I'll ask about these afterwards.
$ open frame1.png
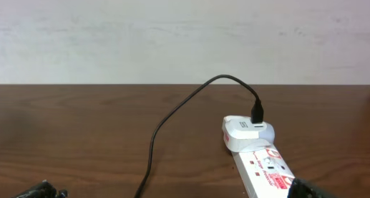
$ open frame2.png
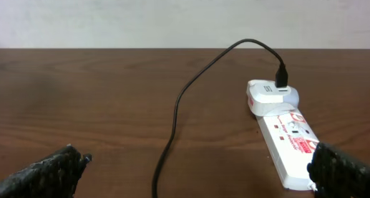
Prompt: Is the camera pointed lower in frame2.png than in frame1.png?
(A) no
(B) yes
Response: B

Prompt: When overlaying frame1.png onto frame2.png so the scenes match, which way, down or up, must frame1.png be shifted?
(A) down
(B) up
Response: B

